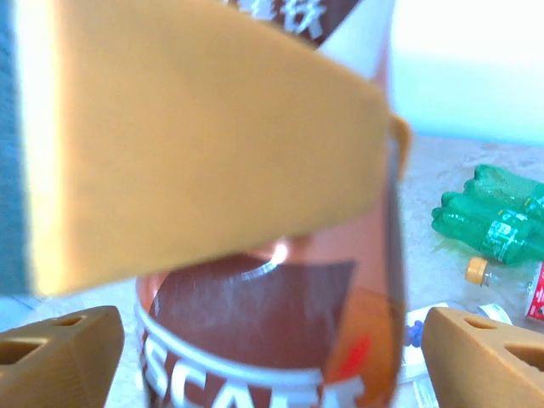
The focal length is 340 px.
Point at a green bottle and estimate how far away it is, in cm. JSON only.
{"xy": [507, 237], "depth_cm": 37.8}
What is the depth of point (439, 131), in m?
0.621
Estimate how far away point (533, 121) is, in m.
0.518
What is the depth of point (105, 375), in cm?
8.7
